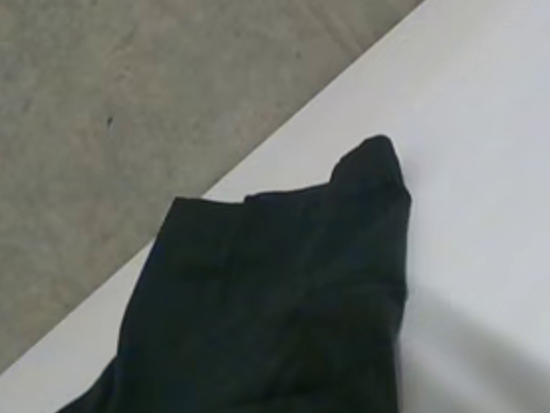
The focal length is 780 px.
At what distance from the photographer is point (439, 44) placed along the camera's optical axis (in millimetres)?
577

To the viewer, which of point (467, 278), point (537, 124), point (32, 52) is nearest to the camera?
point (467, 278)

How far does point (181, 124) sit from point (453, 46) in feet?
0.800

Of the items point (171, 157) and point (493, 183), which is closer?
point (493, 183)

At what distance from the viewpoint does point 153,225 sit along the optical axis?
0.681 meters

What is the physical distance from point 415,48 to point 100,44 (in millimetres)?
256

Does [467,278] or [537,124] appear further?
[537,124]

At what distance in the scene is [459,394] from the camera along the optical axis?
0.277m

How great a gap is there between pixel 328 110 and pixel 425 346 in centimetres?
35.1

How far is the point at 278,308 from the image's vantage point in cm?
36.7

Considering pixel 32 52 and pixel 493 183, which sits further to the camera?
pixel 32 52

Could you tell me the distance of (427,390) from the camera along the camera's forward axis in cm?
28.9

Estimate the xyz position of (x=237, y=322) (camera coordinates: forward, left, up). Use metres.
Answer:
(0.387, 0.018, -0.056)

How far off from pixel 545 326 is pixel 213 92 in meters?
0.447

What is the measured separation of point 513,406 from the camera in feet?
0.844

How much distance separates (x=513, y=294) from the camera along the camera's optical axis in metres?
0.298

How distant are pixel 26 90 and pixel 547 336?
0.483 metres

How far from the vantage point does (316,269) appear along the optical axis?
15.01 inches

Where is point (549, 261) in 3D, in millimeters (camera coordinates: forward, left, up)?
(298, -106, -21)

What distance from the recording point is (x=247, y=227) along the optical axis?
0.443 m

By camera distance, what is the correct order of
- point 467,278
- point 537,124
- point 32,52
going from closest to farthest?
1. point 467,278
2. point 537,124
3. point 32,52

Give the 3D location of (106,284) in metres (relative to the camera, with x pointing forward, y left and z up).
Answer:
(0.669, 0.140, -0.065)

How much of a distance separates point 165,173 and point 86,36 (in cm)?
13.1
